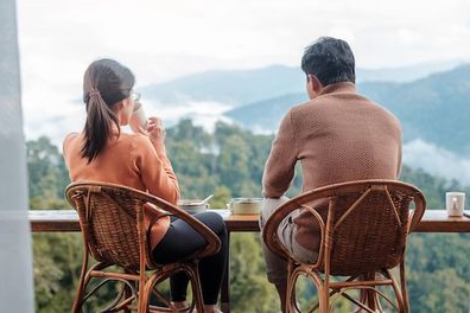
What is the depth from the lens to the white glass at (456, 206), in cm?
293.9
